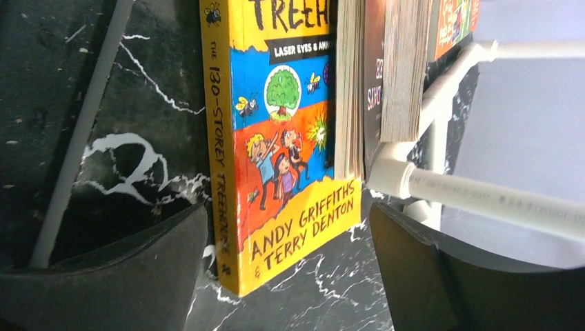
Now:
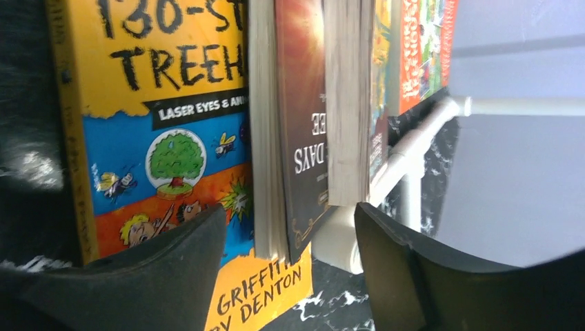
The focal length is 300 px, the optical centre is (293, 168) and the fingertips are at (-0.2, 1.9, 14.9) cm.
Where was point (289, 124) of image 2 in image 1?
[366, 67]
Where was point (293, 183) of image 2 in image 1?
[366, 118]
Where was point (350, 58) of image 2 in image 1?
[410, 7]
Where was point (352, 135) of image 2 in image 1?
[406, 79]
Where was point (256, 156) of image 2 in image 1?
[339, 94]
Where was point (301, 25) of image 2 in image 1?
out of view
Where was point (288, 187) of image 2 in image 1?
[364, 120]
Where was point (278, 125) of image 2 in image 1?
[361, 68]
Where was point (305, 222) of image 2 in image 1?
[370, 152]
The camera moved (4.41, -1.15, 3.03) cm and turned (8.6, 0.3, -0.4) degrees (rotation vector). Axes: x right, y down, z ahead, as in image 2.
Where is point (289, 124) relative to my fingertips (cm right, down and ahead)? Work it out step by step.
Same point in image 1: (366, 67)
Lens distortion: small
Corrected for the turn = (366, 67) rotated by (-8.6, -0.3, 0.4) degrees = (362, 116)
Disparity in x = 362 − 289 = 73 px
Pixels from centre = 362 − 293 = 69 px
Depth = (focal length × move right − pixels from centre × move ahead) / disparity = (300 × 4.41 − 69 × 3.03) / 73 = (1323 − 209.07) / 73 = 1113.93 / 73 = 15.3 cm
Right of the camera = (x − centre x) × depth / focal length = (289 − 293) × 15.3 / 300 = -0.2 cm
Down from the camera = (y − centre y) × depth / focal length = (124 − 168) × 15.3 / 300 = -2.2 cm
From the fingertips = (right, down, depth) − fingertips = (-0.2, -2.2, 15.3) − (-0.2, 1.9, 14.9) = (0.0, -4.1, 0.4) cm
Between the fingers? no
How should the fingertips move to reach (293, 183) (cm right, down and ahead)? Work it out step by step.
Same point in image 1: (366, 118)
Lens distortion: small
Corrected for the turn = (366, 118) rotated by (-8.6, -0.3, 0.4) degrees = (364, 164)
Disparity in x = 364 − 293 = 71 px
Pixels from centre = 364 − 293 = 71 px
Depth = (focal length × move right − pixels from centre × move ahead) / disparity = (300 × 4.41 − 71 × 3.03) / 71 = (1323 − 215.13) / 71 = 1107.87 / 71 = 15.6 cm
Right of the camera = (x − centre x) × depth / focal length = (293 − 293) × 15.6 / 300 = 0.0 cm
Down from the camera = (y − centre y) × depth / focal length = (183 − 168) × 15.6 / 300 = 0.8 cm
From the fingertips = (right, down, depth) − fingertips = (0.0, 0.8, 15.6) − (-0.2, 1.9, 14.9) = (0.2, -1.1, 0.7) cm
Between the fingers? maybe
